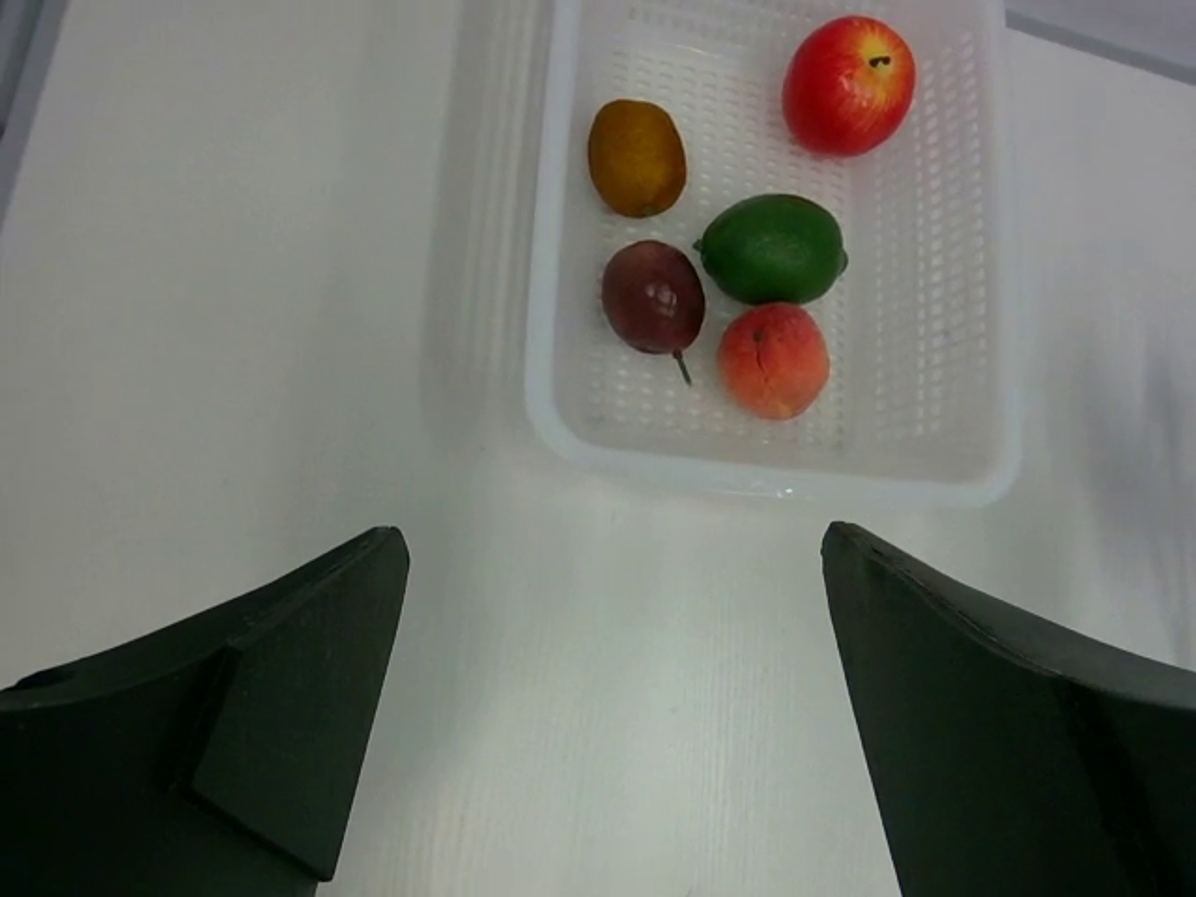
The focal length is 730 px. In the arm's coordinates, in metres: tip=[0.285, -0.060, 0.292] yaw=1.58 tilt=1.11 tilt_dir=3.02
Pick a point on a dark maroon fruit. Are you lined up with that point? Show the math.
Dark maroon fruit: pixel (654, 298)
Spot straight below the gripper: (494, 590)
Error right in the picture ≈ 0.075 m
Error up in the picture ≈ 0.155 m
Picture right, in the arm's axes = (cos(yaw), sin(yaw)) = (cos(1.58), sin(1.58)) = (-0.009, 1.000)
Picture up, in the arm's axes = (-sin(yaw), cos(yaw)) = (-1.000, -0.009)
Move = error right × picture right + error up × picture up = 0.075 × (-0.009, 1.000) + 0.155 × (-1.000, -0.009) = (-0.156, 0.074) m
New position = tip + move = (0.285, -0.060) + (-0.156, 0.074) = (0.129, 0.014) m
Length of the move = √((-0.156)² + 0.074²) = 0.173 m
Lined up (within 0.02 m)? 0.173 ≥ 0.02, so no
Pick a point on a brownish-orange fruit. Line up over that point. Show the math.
Brownish-orange fruit: pixel (638, 150)
Spot straight below the gripper: (494, 590)
Error right in the picture ≈ 0.066 m
Error up in the picture ≈ 0.246 m
Picture right, in the arm's axes = (cos(yaw), sin(yaw)) = (cos(1.58), sin(1.58)) = (-0.009, 1.000)
Picture up, in the arm's axes = (-sin(yaw), cos(yaw)) = (-1.000, -0.009)
Move = error right × picture right + error up × picture up = 0.066 × (-0.009, 1.000) + 0.246 × (-1.000, -0.009) = (-0.247, 0.064) m
New position = tip + move = (0.285, -0.060) + (-0.247, 0.064) = (0.038, 0.004) m
Length of the move = √((-0.247)² + 0.064²) = 0.255 m
Lined up before the move (within 0.02 m)? 0.255 ≥ 0.02, so no
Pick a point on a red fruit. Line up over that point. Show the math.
Red fruit: pixel (853, 73)
Spot straight below the gripper: (494, 590)
Error right in the picture ≈ 0.191 m
Error up in the picture ≈ 0.299 m
Picture right, in the arm's axes = (cos(yaw), sin(yaw)) = (cos(1.58), sin(1.58)) = (-0.009, 1.000)
Picture up, in the arm's axes = (-sin(yaw), cos(yaw)) = (-1.000, -0.009)
Move = error right × picture right + error up × picture up = 0.191 × (-0.009, 1.000) + 0.299 × (-1.000, -0.009) = (-0.301, 0.188) m
New position = tip + move = (0.285, -0.060) + (-0.301, 0.188) = (-0.016, 0.128) m
Length of the move = √((-0.301)² + 0.188²) = 0.355 m
Lined up before the move (within 0.02 m)? 0.355 ≥ 0.02, so no
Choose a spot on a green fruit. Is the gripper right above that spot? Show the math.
Green fruit: pixel (774, 247)
Spot straight below the gripper: (494, 590)
Error right in the picture ≈ 0.144 m
Error up in the picture ≈ 0.190 m
Picture right, in the arm's axes = (cos(yaw), sin(yaw)) = (cos(1.58), sin(1.58)) = (-0.009, 1.000)
Picture up, in the arm's axes = (-sin(yaw), cos(yaw)) = (-1.000, -0.009)
Move = error right × picture right + error up × picture up = 0.144 × (-0.009, 1.000) + 0.190 × (-1.000, -0.009) = (-0.191, 0.142) m
New position = tip + move = (0.285, -0.060) + (-0.191, 0.142) = (0.094, 0.082) m
Length of the move = √((-0.191)² + 0.142²) = 0.238 m
Lined up (within 0.02 m)? 0.238 ≥ 0.02, so no
